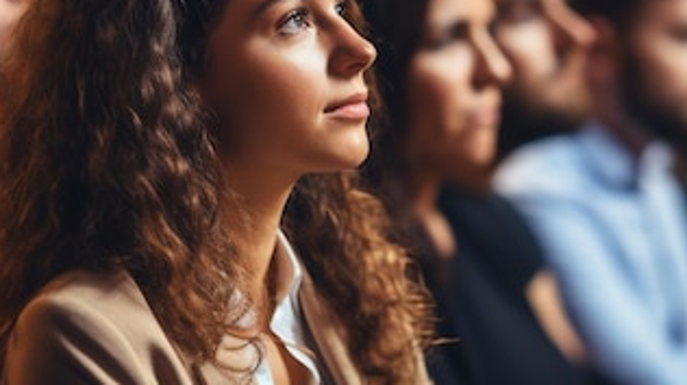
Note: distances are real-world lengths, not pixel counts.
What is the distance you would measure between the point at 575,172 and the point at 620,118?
0.19 m

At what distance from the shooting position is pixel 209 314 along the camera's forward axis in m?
1.49

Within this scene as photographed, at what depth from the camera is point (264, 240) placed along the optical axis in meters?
1.61

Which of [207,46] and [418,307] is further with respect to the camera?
[418,307]

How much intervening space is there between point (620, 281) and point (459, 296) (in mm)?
701

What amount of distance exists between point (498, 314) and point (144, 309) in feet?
3.39

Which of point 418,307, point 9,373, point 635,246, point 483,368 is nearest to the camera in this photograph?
point 9,373

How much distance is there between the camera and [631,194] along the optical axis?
312 cm

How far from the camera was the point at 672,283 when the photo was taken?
3.11m

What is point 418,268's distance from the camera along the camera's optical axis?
210 centimetres

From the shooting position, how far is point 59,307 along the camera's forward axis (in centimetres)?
142

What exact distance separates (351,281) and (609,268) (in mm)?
1249

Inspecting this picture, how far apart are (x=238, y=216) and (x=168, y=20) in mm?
226

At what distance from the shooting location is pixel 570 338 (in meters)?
2.97

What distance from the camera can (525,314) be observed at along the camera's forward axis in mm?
2512

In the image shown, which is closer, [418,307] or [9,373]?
[9,373]

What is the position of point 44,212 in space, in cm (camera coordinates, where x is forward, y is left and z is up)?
(152, 30, -2)

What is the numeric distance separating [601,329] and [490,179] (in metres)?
0.45

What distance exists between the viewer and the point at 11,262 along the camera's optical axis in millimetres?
1519

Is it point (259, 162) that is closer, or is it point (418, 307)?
point (259, 162)

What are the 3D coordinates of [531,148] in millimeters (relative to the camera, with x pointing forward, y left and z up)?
(3299, -413, 96)

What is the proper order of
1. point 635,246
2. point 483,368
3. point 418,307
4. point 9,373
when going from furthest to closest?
point 635,246 → point 483,368 → point 418,307 → point 9,373

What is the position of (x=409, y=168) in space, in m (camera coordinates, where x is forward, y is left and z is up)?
(2.37, -0.10, 0.04)
